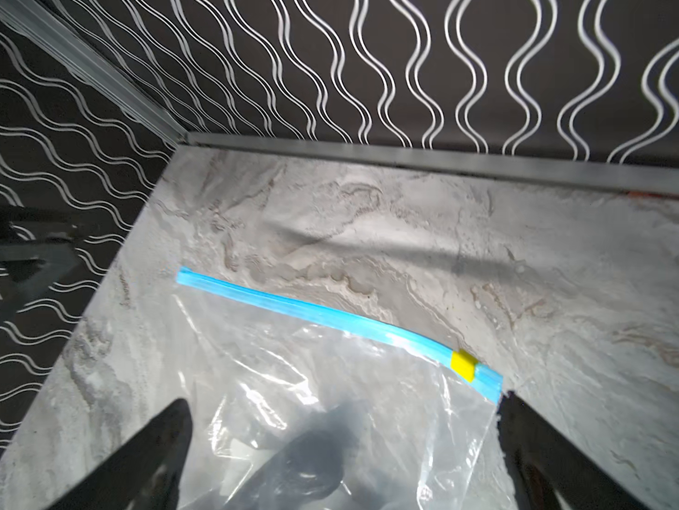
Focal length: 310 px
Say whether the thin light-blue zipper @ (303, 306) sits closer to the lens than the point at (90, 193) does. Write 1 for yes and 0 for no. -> 1
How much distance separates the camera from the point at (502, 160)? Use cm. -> Roughly 29.0 cm.
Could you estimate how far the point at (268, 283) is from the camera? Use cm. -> Roughly 34.6 cm.
